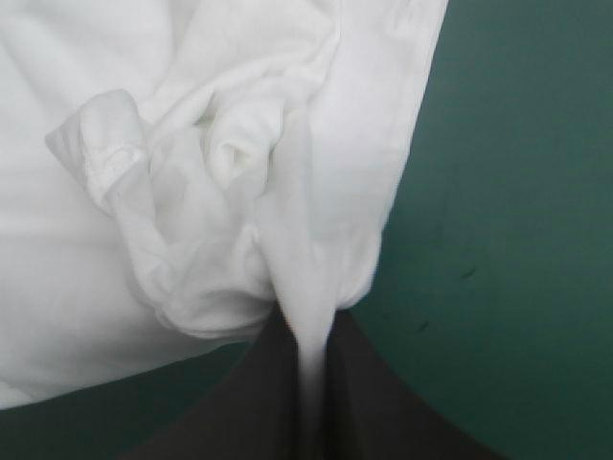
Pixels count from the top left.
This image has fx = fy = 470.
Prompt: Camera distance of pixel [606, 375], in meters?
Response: 0.237

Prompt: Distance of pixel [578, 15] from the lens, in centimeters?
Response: 21.8

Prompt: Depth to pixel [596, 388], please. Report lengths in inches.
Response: 9.4

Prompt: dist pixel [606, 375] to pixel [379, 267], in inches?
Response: 4.9

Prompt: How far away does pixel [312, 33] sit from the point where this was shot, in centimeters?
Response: 21.4

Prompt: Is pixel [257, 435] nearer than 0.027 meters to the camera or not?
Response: No

